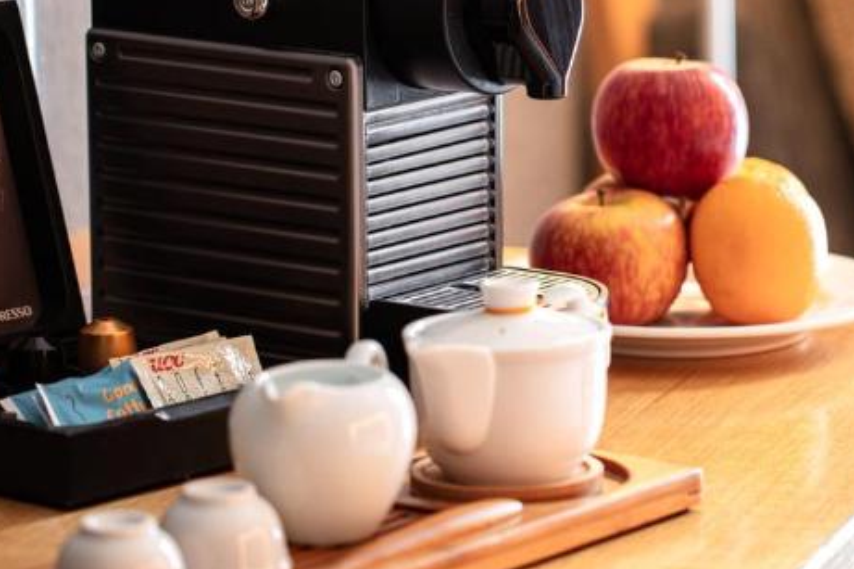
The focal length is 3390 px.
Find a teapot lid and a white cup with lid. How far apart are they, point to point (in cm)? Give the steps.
Teapot lid: at (517, 317), depth: about 140.8 cm
White cup with lid: at (510, 386), depth: about 138.4 cm
Offset across the image: about 2.7 cm
Depth offset = 140.8 - 138.4 = 2.4 cm
Straight-line distance = sqrt(offset across the image^2 + depth offset^2) = sqrt(2.7^2 + 2.4^2) = 3.6 cm
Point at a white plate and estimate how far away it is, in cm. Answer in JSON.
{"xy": [725, 340], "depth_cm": 164.3}
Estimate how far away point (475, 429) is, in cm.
138.5
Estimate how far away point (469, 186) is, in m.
1.576
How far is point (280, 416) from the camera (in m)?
1.307
